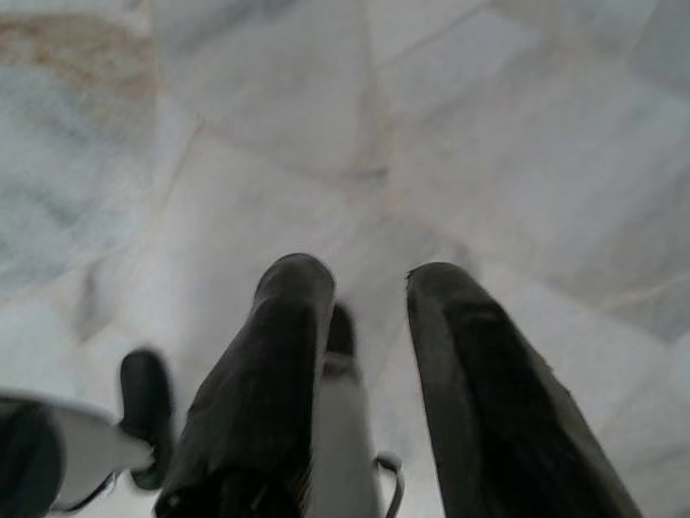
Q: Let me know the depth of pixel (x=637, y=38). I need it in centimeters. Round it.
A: 66 cm
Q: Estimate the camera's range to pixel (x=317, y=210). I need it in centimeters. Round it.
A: 66 cm
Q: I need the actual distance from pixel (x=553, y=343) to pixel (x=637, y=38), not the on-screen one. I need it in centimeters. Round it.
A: 46 cm
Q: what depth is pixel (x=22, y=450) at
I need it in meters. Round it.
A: 0.32 m
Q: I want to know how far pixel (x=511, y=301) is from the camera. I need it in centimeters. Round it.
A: 65 cm
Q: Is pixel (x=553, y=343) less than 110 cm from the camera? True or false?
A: True
